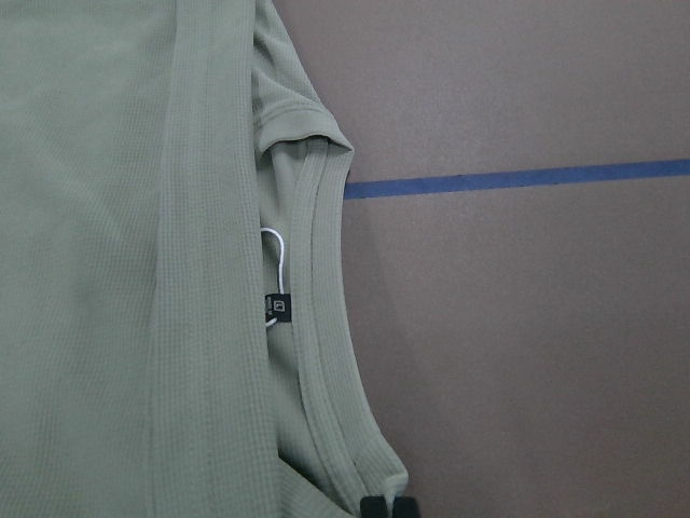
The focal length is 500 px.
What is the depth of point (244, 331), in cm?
21.4
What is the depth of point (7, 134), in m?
0.27
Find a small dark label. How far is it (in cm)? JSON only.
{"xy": [278, 308], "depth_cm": 23.1}
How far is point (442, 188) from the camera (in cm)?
26.2
